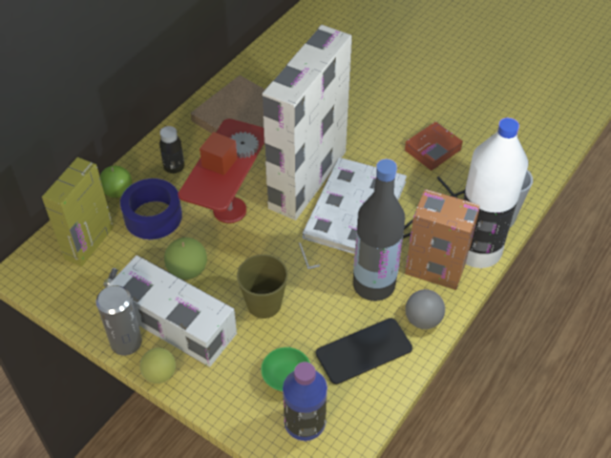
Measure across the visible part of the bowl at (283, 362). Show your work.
True span ≈ 7.5 cm
Endpoints: (265, 381), (298, 349)
Apparent span = √((298 − 265)² + (381 − 349)²) = 46 px
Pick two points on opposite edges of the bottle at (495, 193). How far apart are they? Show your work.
True span ≈ 8.6 cm
Endpoints: (466, 186), (518, 199)
Apparent span = √((518 − 466)² + (199 − 186)²) = 54 px
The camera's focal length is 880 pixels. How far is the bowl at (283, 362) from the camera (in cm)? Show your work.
Distance from the camera = focal length × true span ÷ apparent span = 880 × 7.5 ÷ 46 = 143.5 cm
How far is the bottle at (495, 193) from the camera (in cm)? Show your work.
Distance from the camera = focal length × true span ÷ apparent span = 880 × 8.6 ÷ 54 = 140.1 cm
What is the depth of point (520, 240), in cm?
159.4
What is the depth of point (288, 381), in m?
1.274
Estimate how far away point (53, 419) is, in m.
2.105
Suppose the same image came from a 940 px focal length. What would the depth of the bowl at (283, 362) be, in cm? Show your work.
Distance from the camera = focal length × true span ÷ apparent span = 940 × 7.5 ÷ 46 = 153.3 cm
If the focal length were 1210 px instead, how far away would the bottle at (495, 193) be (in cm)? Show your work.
Distance from the camera = focal length × true span ÷ apparent span = 1210 × 8.6 ÷ 54 = 192.7 cm
